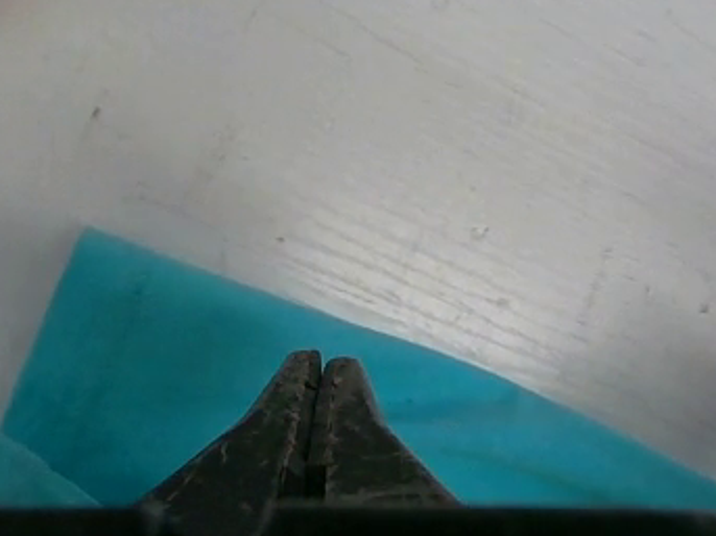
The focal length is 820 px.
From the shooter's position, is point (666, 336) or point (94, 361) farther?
point (666, 336)

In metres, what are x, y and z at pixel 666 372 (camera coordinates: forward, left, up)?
(0.226, -0.085, -0.029)

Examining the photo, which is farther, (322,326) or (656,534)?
(322,326)

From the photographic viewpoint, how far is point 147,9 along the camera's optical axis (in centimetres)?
20.7

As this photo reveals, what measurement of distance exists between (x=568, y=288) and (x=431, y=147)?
0.054 metres

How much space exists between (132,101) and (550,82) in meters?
0.110

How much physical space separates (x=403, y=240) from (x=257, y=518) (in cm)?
14.3

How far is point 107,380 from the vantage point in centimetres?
20.4

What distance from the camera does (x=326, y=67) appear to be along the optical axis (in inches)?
8.40

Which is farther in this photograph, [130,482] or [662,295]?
[662,295]

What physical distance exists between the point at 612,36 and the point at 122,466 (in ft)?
0.565

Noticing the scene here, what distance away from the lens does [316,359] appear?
5.77 inches

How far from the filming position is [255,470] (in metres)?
0.092

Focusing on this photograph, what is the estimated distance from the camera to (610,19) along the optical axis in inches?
8.84

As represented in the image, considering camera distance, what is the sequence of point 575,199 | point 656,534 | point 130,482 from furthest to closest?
point 575,199
point 130,482
point 656,534

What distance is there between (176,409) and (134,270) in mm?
37

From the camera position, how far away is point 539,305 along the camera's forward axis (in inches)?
8.69

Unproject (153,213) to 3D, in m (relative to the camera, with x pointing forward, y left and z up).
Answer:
(0.207, 0.052, 0.014)

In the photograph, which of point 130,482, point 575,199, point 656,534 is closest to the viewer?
point 656,534

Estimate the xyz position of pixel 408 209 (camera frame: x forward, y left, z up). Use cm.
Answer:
(21.6, -1.3, 1.5)

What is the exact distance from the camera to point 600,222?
0.733 ft

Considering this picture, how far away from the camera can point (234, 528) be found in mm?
73
